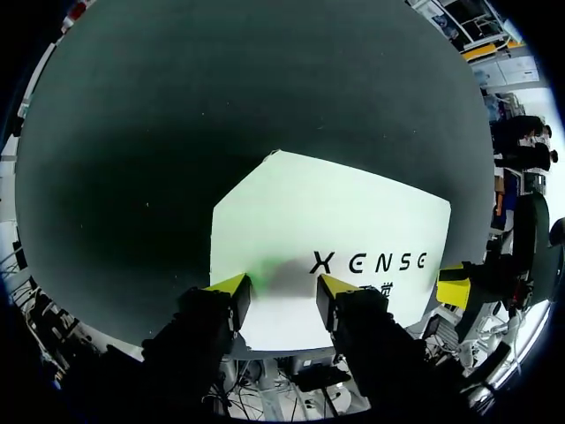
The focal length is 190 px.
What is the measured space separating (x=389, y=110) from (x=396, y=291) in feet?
0.583

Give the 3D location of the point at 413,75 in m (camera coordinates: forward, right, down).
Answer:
(0.160, 0.178, -0.181)

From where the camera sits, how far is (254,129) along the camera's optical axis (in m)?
0.134

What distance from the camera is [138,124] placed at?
11.1 centimetres

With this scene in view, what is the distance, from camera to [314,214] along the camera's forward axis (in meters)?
0.107

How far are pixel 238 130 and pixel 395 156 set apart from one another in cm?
15.3

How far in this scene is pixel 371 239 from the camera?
0.380 ft

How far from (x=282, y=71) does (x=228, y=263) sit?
0.519 feet

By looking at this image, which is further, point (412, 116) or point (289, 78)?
point (412, 116)

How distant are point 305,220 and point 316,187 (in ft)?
0.065

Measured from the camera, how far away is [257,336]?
0.355 ft

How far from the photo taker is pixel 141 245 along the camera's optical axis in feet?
0.406

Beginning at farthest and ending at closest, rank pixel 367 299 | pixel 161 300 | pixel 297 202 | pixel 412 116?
pixel 412 116 > pixel 161 300 > pixel 297 202 > pixel 367 299

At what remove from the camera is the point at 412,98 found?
0.162 m

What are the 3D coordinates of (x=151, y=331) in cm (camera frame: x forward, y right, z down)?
(13.1, -14.6, 13.6)

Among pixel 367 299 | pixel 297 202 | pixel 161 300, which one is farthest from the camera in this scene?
pixel 161 300

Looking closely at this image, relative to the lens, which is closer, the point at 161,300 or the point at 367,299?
the point at 367,299

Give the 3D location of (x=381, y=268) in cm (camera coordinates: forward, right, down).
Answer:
(12.0, 7.3, 4.5)

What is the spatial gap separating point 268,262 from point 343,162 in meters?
0.103

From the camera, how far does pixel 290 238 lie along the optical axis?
10.6 cm

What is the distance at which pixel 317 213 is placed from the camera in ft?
0.353

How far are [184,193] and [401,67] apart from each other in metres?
0.287

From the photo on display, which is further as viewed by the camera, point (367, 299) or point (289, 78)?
point (289, 78)
